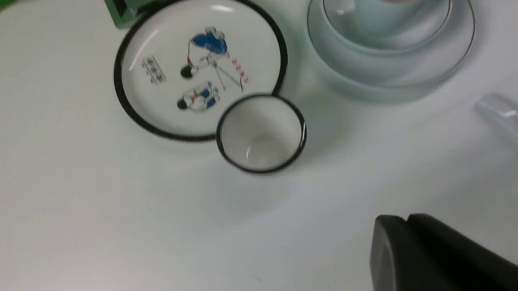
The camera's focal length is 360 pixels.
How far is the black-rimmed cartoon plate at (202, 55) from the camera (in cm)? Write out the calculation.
Real span ≈ 18.7 cm
Edge pixels: (128, 114), (266, 13)
Span in pixels = √((266 - 128)² + (114 - 13)²) = 171 px
Depth = focal length × real span / span in pixels = 360 × 18.7 / 171 = 39.4 cm
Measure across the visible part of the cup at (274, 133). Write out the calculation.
Real span ≈ 7.7 cm
Edge pixels: (216, 133), (306, 133)
Span in pixels = 306 - 216 = 90 px
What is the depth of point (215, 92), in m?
0.403
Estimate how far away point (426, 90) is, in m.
0.392
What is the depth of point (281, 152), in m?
0.350
